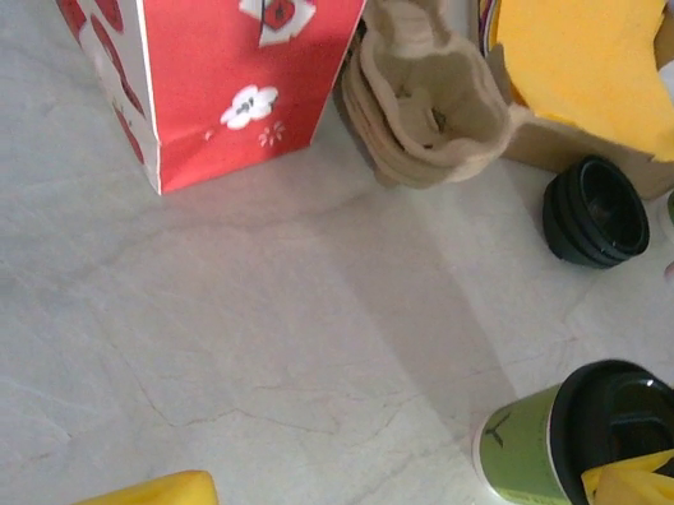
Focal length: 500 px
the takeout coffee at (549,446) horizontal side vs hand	right
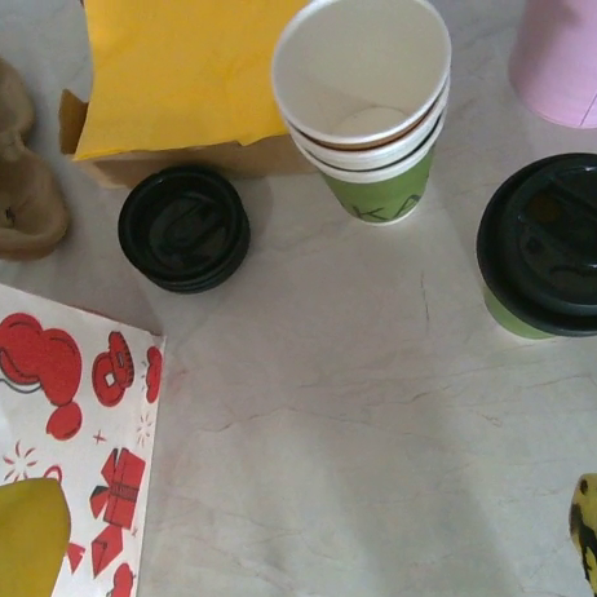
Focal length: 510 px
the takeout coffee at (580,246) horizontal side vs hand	right
